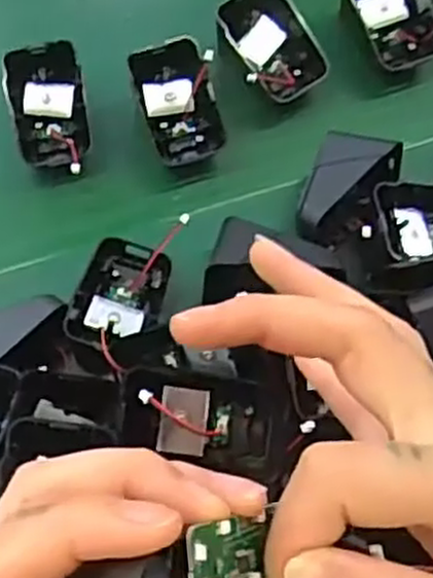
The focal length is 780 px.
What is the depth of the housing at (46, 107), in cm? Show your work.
Opposite edges: (50, 41), (72, 174)
Physical span ≈ 7.8 cm
Span in pixels = √((72 - 50)² + (174 - 41)²) = 135 px
Distance = focal length × physical span / span in pixels = 780 × 7.8 / 135 = 45.1 cm
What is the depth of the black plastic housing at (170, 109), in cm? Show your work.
Opposite edges: (165, 41), (204, 161)
Physical span ≈ 7.3 cm
Span in pixels = √((204 - 165)² + (161 - 41)²) = 126 px
Distance = focal length × physical span / span in pixels = 780 × 7.3 / 126 = 45.2 cm
